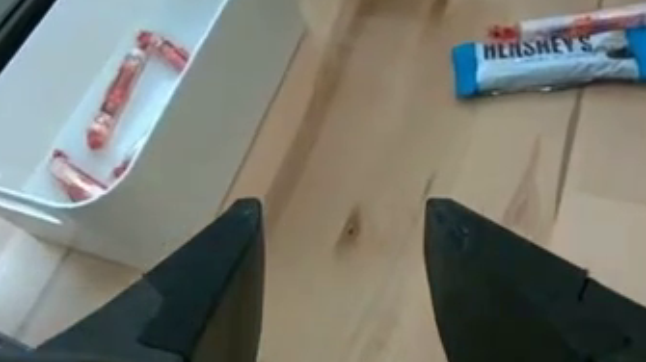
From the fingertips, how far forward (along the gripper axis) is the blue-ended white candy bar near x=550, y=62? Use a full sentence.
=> The approach-axis offset between the TCP and the blue-ended white candy bar near x=550, y=62 is 19 centimetres.
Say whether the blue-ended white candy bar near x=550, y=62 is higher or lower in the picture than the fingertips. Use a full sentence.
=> The blue-ended white candy bar near x=550, y=62 is higher in the picture.
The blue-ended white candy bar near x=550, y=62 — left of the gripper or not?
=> No
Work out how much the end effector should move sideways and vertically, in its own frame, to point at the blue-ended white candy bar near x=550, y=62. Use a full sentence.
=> In the end effector's frame, pointing the fingers straight at the blue-ended white candy bar near x=550, y=62 calls for a shift of 11 centimetres to the right and 2 centimetres down.
